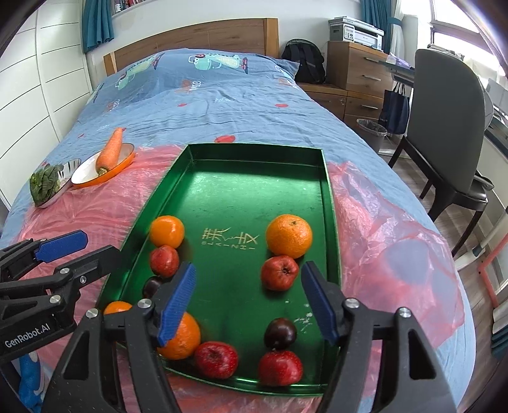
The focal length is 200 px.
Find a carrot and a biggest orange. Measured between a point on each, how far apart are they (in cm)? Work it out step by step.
Carrot: at (106, 161), depth ≈ 31.4 cm
Biggest orange: at (288, 234), depth ≈ 17.1 cm
Gap in the image plane ≈ 34.7 cm
Depth gap = 31.4 - 17.1 = 14.3 cm
Total distance = √(gap in the image plane² + depth gap²) = √(34.7² + 14.3²) = 37.5 cm
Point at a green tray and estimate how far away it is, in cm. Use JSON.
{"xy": [224, 191], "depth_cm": 26.5}
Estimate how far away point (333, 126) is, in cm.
43.0
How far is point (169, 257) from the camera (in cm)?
17.4
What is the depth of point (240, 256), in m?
0.199
